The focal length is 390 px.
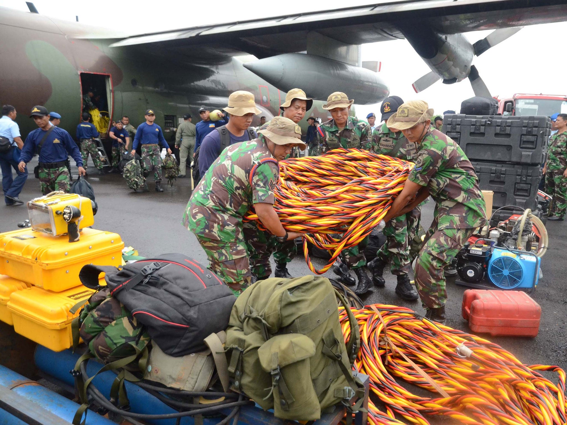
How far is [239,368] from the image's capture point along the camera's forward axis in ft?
5.17

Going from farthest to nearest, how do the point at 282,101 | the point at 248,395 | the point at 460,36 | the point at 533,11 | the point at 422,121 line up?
the point at 282,101, the point at 460,36, the point at 533,11, the point at 422,121, the point at 248,395

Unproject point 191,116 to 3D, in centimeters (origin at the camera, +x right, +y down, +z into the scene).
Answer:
(-290, -302, 1244)

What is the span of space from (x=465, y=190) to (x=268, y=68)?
7399 millimetres

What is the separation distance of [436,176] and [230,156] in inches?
65.7

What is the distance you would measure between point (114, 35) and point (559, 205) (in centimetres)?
1156

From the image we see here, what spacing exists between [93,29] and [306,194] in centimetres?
1030

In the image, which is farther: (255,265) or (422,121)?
(255,265)

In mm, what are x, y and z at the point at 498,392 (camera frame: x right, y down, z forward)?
(1153, 963, 2107)

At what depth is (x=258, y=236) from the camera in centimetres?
359

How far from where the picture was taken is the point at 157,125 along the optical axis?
11.2m

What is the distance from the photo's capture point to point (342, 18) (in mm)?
9070

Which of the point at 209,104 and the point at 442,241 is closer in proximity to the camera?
the point at 442,241

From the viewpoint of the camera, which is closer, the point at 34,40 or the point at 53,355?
the point at 53,355

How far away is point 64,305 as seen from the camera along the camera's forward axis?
2.14 metres

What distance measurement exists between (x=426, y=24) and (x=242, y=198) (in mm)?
8472

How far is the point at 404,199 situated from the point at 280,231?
102 centimetres

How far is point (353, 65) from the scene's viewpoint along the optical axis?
12180 mm

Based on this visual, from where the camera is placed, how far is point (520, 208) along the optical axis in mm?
4984

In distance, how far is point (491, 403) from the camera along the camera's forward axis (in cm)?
201

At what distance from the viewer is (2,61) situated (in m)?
8.38

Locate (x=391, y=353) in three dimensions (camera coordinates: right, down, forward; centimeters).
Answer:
(72, 93, 260)

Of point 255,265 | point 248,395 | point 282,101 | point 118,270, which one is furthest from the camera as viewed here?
point 282,101
